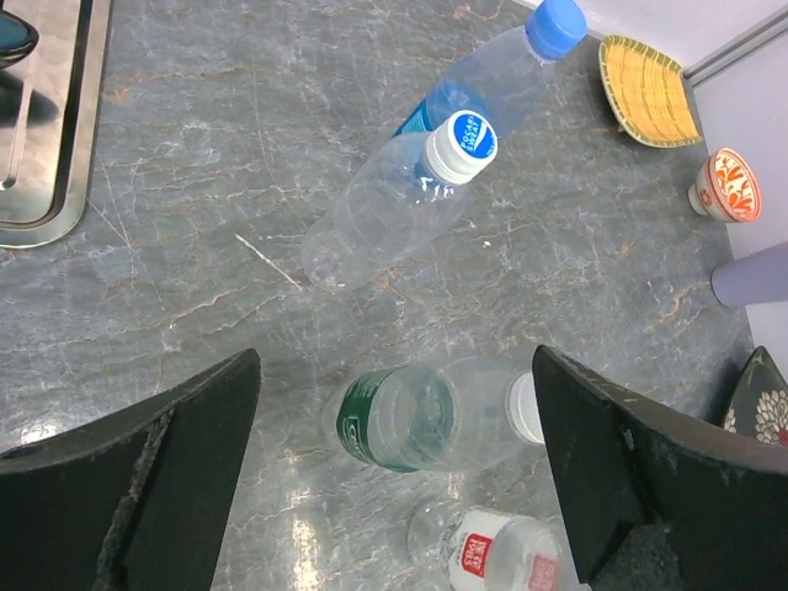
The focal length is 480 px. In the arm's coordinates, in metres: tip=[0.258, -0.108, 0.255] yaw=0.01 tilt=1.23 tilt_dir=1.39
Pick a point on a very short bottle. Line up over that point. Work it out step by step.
Very short bottle: pixel (406, 196)
Where the gripper would land: (243, 411)
Offset right in the picture: about 0.047 m
Offset up in the picture: about 0.106 m
Picture right, in the arm's axes = (cos(yaw), sin(yaw)) = (cos(0.01), sin(0.01)) = (1.000, 0.010)
Picture up, in the arm's axes = (-sin(yaw), cos(yaw)) = (-0.010, 1.000)
Move = offset right * picture right + offset up * picture up = 0.047 * (1.000, 0.010) + 0.106 * (-0.010, 1.000) = (0.046, 0.106) m
New position = tip + move = (0.258, -0.108) + (0.046, 0.106) = (0.304, -0.002) m
Length of the move = sqrt(0.046^2 + 0.106^2) = 0.116 m
Lined up before moving (within 0.02 m)? 0.116 >= 0.02, so no
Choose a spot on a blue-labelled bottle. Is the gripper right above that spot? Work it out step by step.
Blue-labelled bottle: pixel (499, 80)
Where the gripper would land: (243, 411)
Offset right in the picture: about 0.110 m
Offset up in the picture: about 0.201 m
Picture right, in the arm's axes = (cos(yaw), sin(yaw)) = (cos(0.01), sin(0.01)) = (1.000, 0.010)
Picture up, in the arm's axes = (-sin(yaw), cos(yaw)) = (-0.010, 1.000)
Move = offset right * picture right + offset up * picture up = 0.110 * (1.000, 0.010) + 0.201 * (-0.010, 1.000) = (0.108, 0.202) m
New position = tip + move = (0.258, -0.108) + (0.108, 0.202) = (0.366, 0.094) m
Length of the move = sqrt(0.108^2 + 0.202^2) = 0.229 m
Lined up (within 0.02 m)? 0.229 >= 0.02, so no
